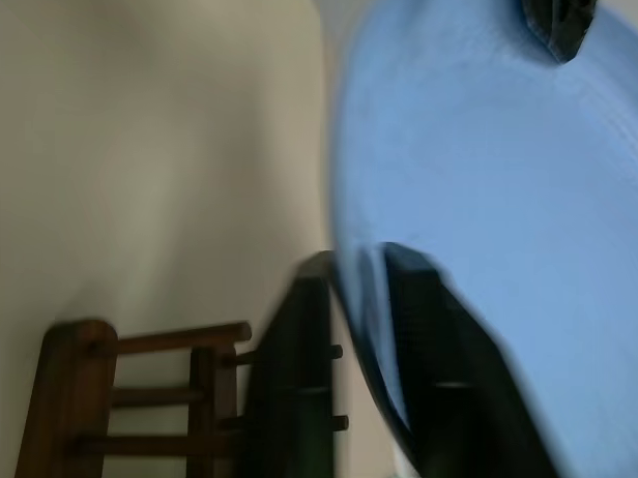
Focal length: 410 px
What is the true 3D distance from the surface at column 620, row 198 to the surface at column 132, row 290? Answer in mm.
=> 237 millimeters
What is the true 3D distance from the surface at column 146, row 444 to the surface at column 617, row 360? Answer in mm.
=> 170 millimeters
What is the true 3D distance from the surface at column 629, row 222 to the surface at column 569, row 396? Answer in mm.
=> 87 millimeters
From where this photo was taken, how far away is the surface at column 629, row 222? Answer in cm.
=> 16.9 centimeters
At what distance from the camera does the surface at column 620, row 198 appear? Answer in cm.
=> 17.2 centimeters
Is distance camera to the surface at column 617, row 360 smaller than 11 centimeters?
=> nope
